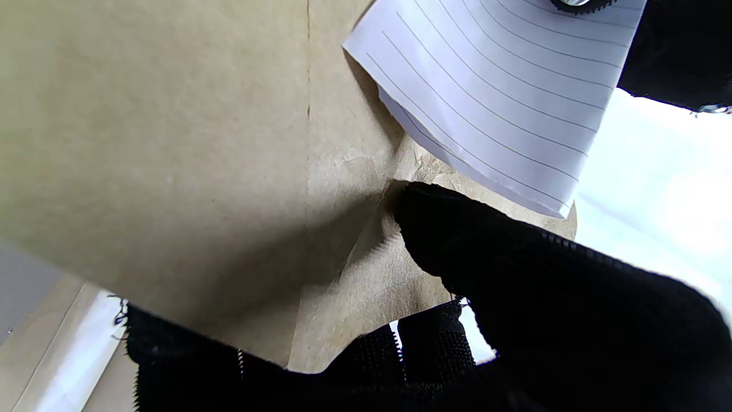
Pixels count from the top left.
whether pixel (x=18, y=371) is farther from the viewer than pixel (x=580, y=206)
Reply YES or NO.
NO.
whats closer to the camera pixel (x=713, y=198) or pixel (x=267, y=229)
Pixel (x=267, y=229).
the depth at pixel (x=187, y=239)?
~2.4 in.
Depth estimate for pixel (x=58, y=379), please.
~15.8 in.
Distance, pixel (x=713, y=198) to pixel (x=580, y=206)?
~14.7 in.
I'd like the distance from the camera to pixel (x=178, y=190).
~2.3 in.
